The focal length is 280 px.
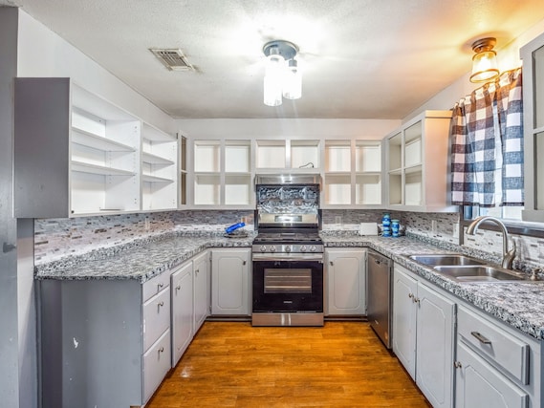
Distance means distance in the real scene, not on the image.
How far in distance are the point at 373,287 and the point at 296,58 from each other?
2209 millimetres

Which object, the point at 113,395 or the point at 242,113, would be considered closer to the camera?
the point at 113,395

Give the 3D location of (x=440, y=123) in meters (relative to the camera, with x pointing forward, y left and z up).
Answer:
(2.32, -1.42, 0.68)

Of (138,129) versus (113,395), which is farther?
(138,129)

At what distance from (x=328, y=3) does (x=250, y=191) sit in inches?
88.3

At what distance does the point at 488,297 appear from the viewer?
124cm

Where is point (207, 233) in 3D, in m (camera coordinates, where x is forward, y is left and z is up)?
(3.71, 0.83, -0.39)

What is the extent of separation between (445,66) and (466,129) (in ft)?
1.76

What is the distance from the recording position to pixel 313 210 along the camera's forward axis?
11.7 ft

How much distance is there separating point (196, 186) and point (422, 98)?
2805 mm

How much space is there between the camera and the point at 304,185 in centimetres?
348

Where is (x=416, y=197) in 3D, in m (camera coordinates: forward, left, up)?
(2.58, -1.35, 0.06)

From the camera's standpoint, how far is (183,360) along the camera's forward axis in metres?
2.40

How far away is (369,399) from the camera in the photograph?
6.19 feet

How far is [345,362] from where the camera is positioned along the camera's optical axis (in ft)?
7.59

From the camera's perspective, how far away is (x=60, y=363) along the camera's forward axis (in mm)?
1735

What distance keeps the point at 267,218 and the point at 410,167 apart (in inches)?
69.2

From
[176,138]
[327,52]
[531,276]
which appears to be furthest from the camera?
[176,138]

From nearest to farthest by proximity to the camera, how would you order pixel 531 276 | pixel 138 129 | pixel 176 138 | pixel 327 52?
pixel 531 276 < pixel 327 52 < pixel 138 129 < pixel 176 138

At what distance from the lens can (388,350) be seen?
8.06 feet

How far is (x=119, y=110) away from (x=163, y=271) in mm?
1213

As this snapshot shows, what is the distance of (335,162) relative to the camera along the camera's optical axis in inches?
143

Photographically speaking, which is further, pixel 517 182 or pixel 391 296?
pixel 391 296
